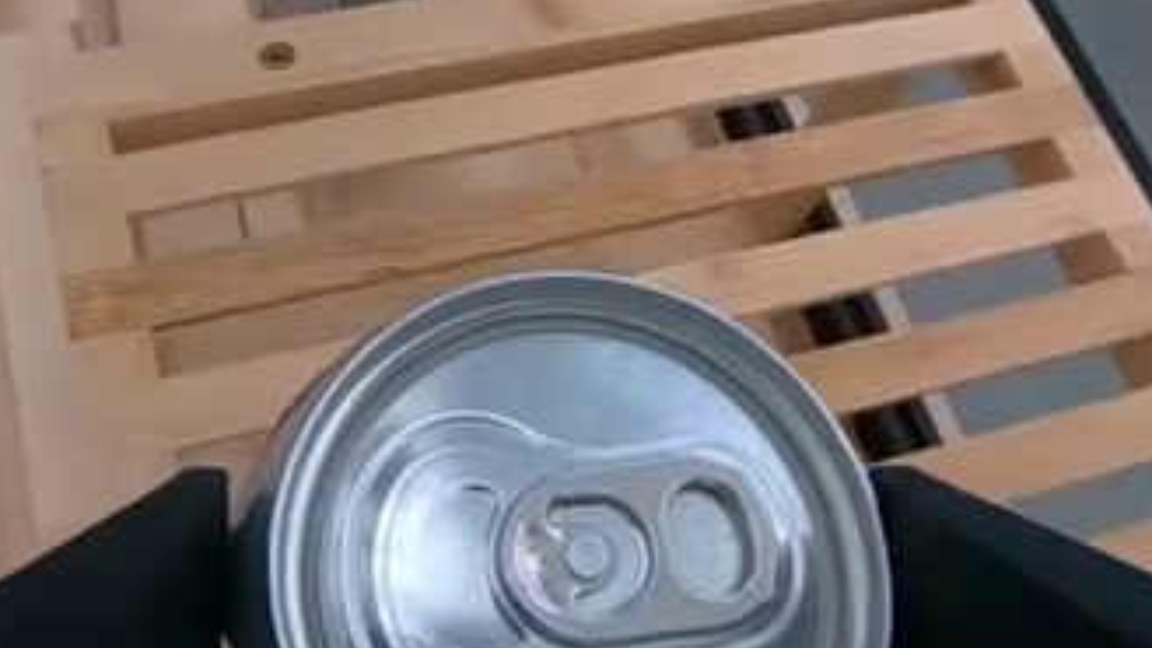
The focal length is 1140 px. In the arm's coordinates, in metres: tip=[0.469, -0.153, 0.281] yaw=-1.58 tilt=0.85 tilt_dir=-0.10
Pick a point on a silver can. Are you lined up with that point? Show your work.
Silver can: at (561, 576)
Going straight down, the gripper lands at: (564, 508)
Gap right in the picture ≈ -0.003 m
Gap up in the picture ≈ -0.010 m
Picture right, in the arm's axes = (cos(yaw), sin(yaw)) = (cos(-1.58), sin(-1.58)) = (-0.009, -1.000)
Picture up, in the arm's axes = (-sin(yaw), cos(yaw)) = (1.000, -0.009)
Move = gap right × picture right + gap up × picture up = -0.003 × (-0.009, -1.000) + (-0.010) × (1.000, -0.009) = (-0.010, 0.003) m
Target = tip + move = (0.469, -0.153) + (-0.010, 0.003) = (0.459, -0.150) m
Distance to move = √((-0.010)² + 0.003²) = 0.010 m
Lined up (within 0.02 m)? 0.010 < 0.02, so yes
